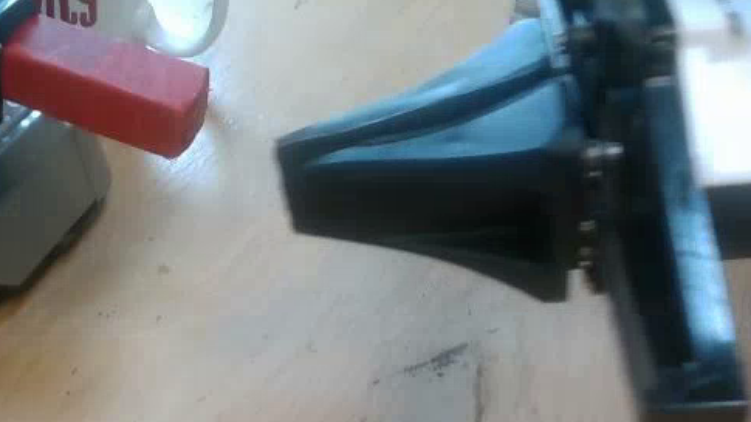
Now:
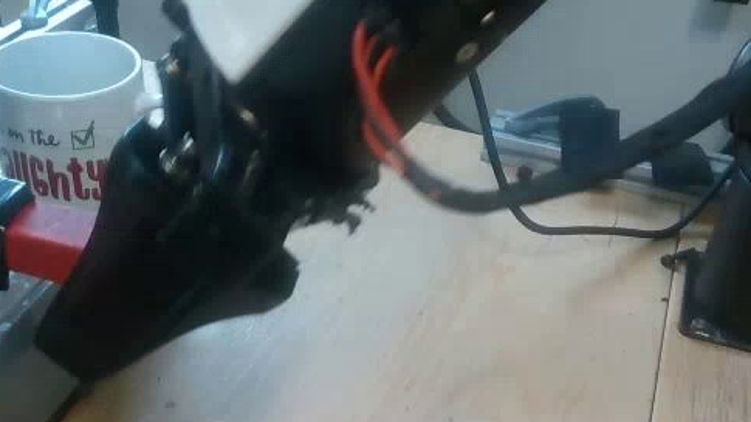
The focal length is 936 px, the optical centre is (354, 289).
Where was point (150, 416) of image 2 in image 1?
[142, 280]
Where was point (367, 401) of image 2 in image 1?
[381, 283]
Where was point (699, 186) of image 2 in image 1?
hidden
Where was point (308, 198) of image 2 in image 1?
moved
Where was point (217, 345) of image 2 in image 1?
[217, 207]
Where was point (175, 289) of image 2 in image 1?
moved
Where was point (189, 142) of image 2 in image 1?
moved
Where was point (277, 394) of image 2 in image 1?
[283, 268]
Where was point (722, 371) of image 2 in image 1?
out of view
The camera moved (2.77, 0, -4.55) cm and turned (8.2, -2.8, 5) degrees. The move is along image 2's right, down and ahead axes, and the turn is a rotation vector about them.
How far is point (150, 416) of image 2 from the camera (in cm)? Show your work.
In image 1: (142, 280)
Lens distortion: small
Corrected for the turn = (142, 280) rotated by (-8.2, 2.8, -5) degrees = (194, 431)
Parallax in x = 194 − 150 = 44 px
Pixels from centre = 194 − 354 = -160 px
Depth = (focal length × move right − pixels from centre × move ahead) ÷ parallax = (936 × 2.77 − (-160) × (-4.55)) ÷ 44 = (2592.72 − 728) ÷ 44 = 1864.72 ÷ 44 = 42.4 cm
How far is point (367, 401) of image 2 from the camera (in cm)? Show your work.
In image 1: (381, 283)
Lens distortion: small
Corrected for the turn = (381, 283) rotated by (-8.2, 2.8, -5) degrees = (433, 413)
Parallax in x = 433 − 367 = 66 px
Pixels from centre = 433 − 354 = 79 px
Depth = (focal length × move right − pixels from centre × move ahead) ÷ parallax = (936 × 2.77 − 79 × (-4.55)) ÷ 66 = (2592.72 − (-359.45)) ÷ 66 = 2952.17 ÷ 66 = 44.7 cm
